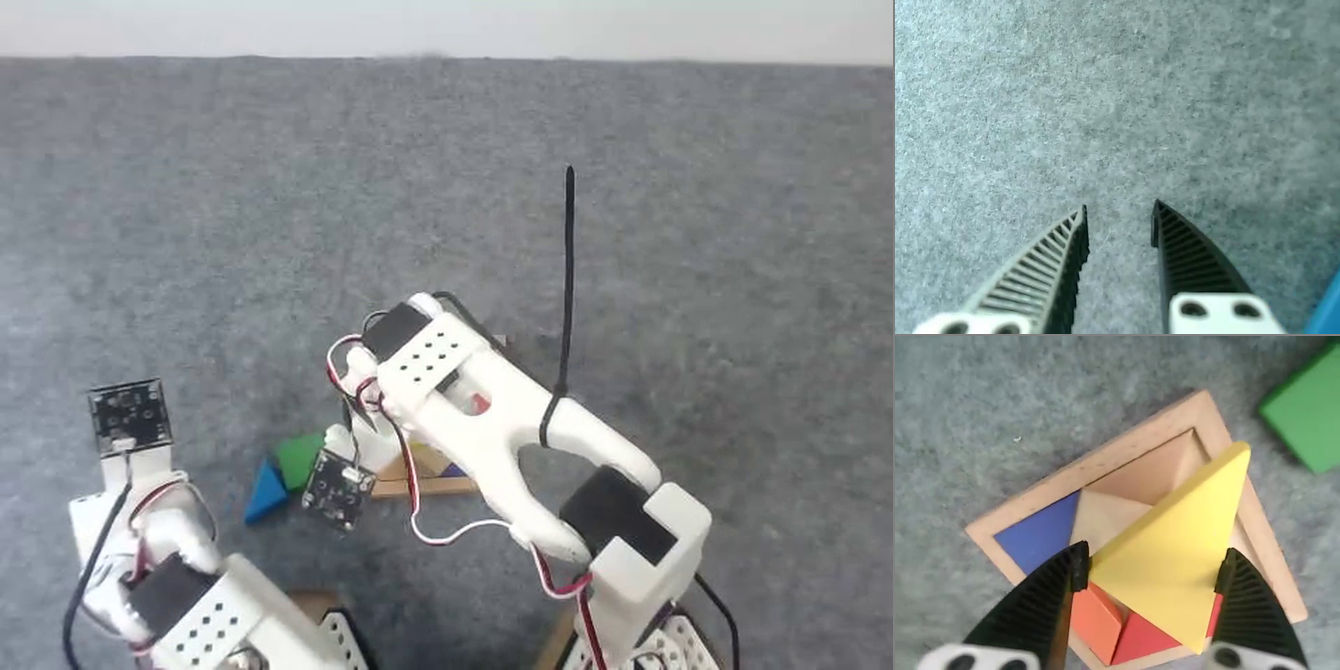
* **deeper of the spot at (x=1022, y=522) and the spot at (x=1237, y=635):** the spot at (x=1022, y=522)
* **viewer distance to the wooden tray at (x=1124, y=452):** 12.7 centimetres
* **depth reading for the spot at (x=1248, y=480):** 13.7 centimetres
